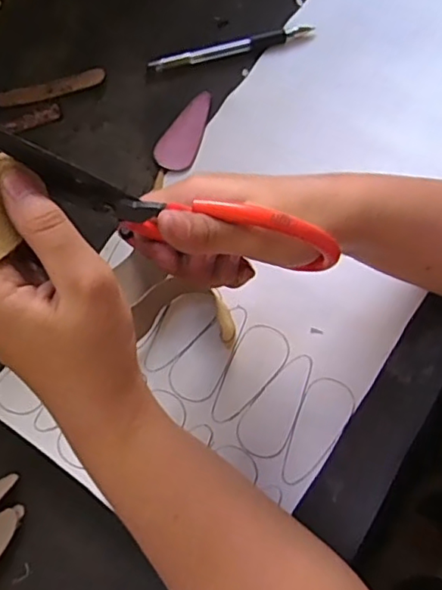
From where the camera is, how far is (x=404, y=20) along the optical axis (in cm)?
45.3

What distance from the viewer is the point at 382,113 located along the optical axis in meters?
0.435

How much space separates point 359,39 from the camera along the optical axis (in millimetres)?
449

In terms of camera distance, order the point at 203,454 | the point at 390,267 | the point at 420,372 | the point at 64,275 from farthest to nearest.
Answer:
the point at 420,372 > the point at 390,267 > the point at 203,454 > the point at 64,275

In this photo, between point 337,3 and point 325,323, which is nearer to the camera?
point 325,323

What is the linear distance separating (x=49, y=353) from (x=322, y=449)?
0.209 meters

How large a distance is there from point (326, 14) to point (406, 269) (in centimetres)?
24.0

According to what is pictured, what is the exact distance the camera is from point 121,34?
1.527 feet

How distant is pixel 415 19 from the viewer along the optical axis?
17.87 inches

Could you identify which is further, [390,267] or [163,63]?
[163,63]

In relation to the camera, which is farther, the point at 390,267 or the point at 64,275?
the point at 390,267

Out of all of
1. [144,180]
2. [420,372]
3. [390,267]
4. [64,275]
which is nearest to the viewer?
[64,275]

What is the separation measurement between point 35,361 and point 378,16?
0.389 meters

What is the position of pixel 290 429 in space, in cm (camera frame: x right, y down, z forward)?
(4.6, 8.9, 37.4)

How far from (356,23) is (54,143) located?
257 millimetres

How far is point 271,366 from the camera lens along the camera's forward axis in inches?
15.22

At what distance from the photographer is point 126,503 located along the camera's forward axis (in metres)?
0.259

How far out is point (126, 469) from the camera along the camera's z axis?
25.1 centimetres

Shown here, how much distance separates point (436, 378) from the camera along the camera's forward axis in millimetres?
376

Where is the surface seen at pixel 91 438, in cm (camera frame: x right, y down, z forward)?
(-5.7, 6.3, 24.9)

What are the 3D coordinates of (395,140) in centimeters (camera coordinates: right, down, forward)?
(13.2, -11.6, 42.6)

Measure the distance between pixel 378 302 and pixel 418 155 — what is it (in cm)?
12.1
